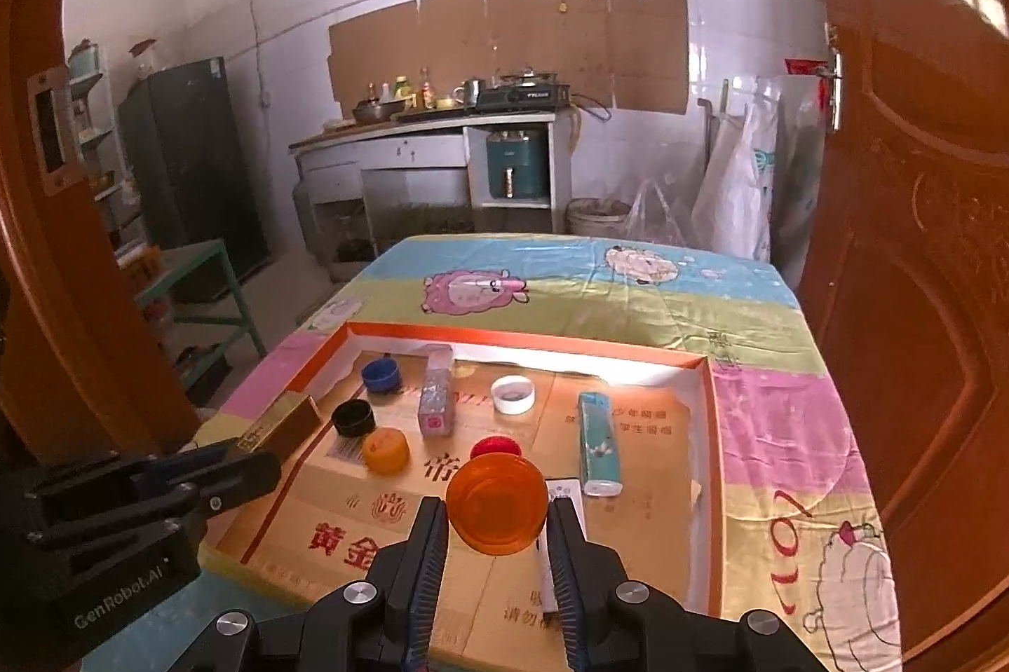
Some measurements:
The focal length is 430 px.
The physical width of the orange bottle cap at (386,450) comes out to 2.9 cm.
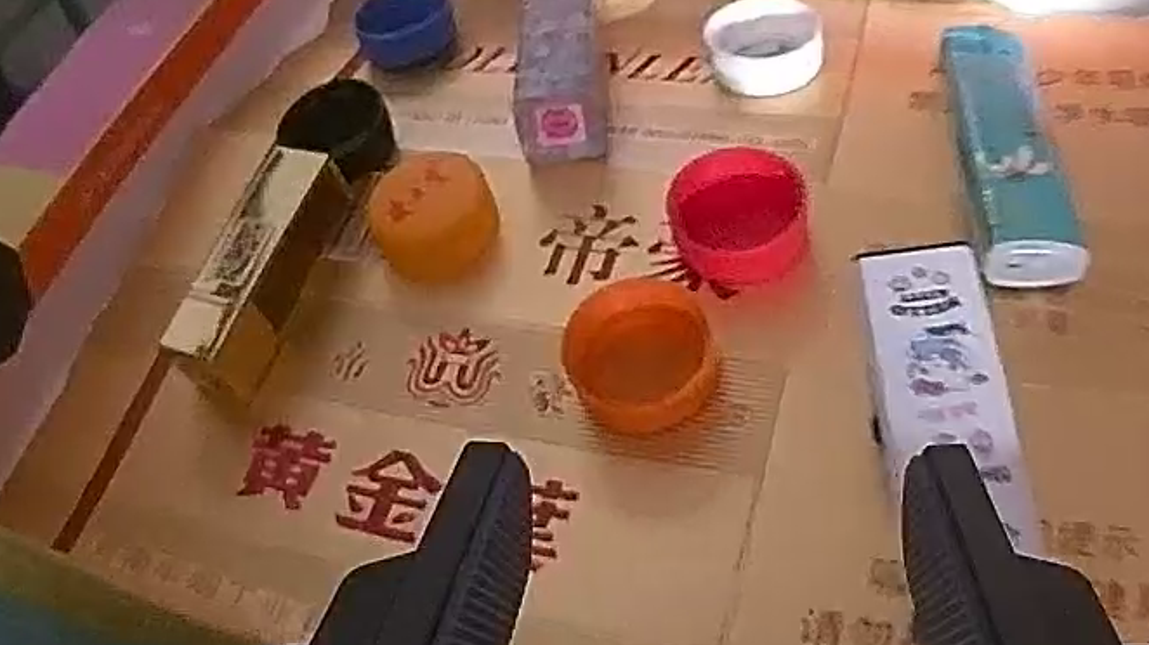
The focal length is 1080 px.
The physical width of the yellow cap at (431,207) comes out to 3.0 cm.
